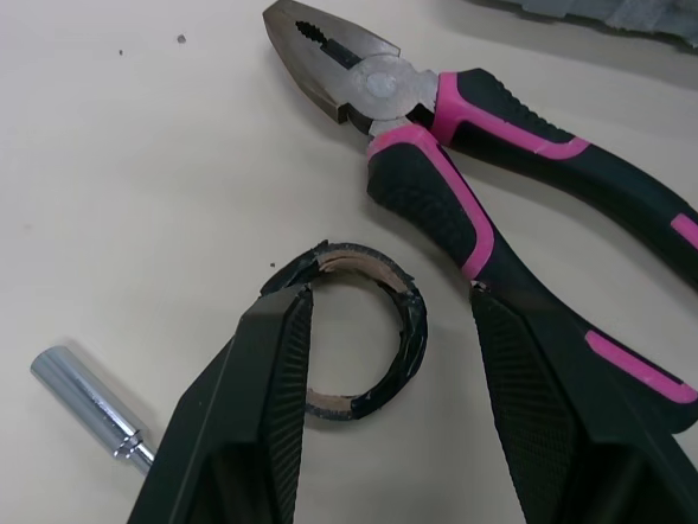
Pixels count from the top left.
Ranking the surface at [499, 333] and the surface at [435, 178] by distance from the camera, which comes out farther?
The surface at [435, 178]
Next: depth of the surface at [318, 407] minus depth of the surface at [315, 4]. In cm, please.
About -4.4 cm
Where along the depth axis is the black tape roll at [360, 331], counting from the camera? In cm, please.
About 11.9 cm
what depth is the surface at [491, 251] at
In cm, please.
About 11.4 cm
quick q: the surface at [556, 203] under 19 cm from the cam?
Yes
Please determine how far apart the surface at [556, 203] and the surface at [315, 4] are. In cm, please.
About 10.1 cm
